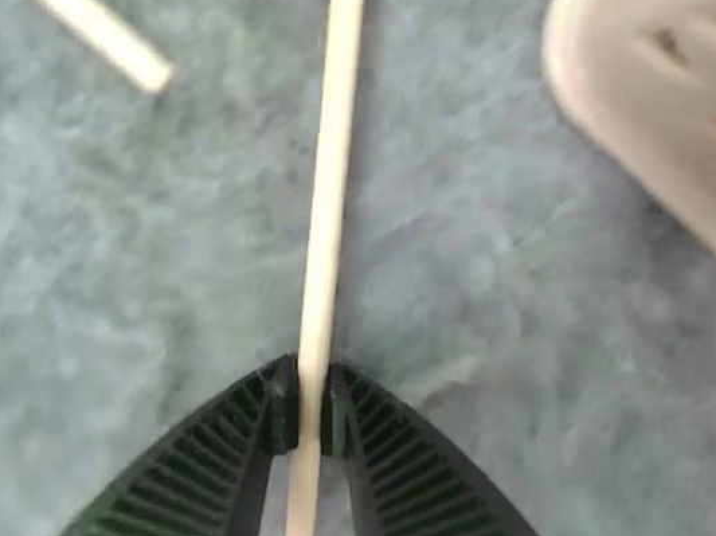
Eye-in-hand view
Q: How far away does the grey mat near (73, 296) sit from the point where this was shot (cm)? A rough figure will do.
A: approximately 12 cm
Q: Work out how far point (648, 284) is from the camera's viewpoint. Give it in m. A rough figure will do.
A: approximately 0.13 m
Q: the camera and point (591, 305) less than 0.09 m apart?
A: nope
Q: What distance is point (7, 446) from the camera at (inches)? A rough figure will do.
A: approximately 5 in
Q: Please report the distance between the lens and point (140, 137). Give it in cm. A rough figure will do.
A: approximately 12 cm
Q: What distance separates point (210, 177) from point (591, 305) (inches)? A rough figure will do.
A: approximately 3 in
